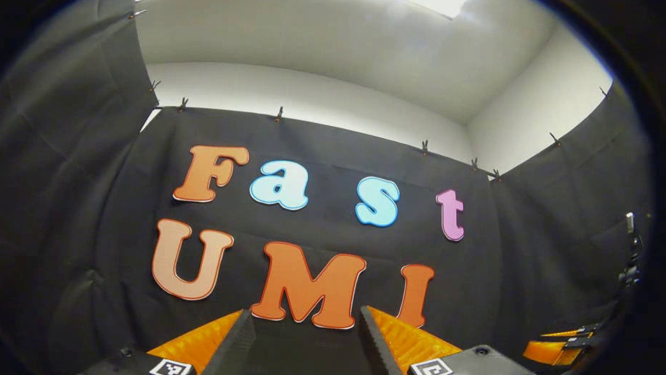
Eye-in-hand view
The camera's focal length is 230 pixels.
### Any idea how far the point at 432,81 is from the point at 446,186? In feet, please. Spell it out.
Five feet.

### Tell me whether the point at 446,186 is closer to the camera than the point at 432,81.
Yes.

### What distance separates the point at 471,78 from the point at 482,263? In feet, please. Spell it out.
Seven feet.

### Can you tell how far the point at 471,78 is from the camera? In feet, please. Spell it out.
Six feet.

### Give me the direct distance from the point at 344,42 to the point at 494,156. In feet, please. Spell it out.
Six feet.

